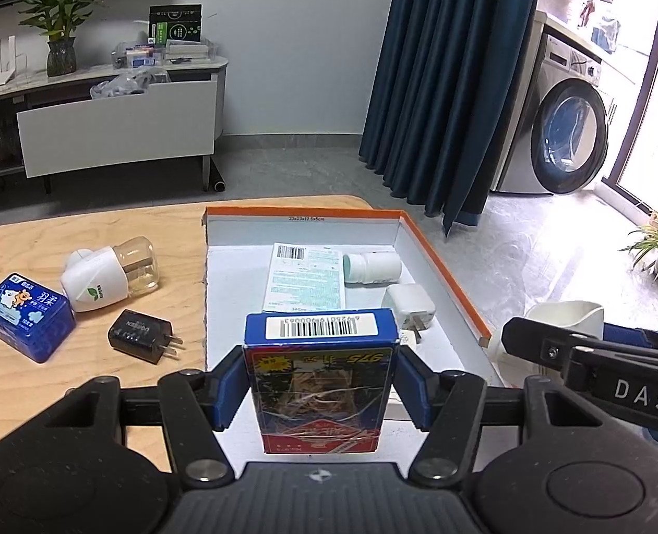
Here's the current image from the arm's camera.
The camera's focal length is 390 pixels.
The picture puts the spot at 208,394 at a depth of 102 mm.
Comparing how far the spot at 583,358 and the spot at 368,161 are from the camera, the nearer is the spot at 583,358.
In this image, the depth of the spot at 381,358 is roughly 139 mm.
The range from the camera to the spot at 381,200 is 1462 mm.
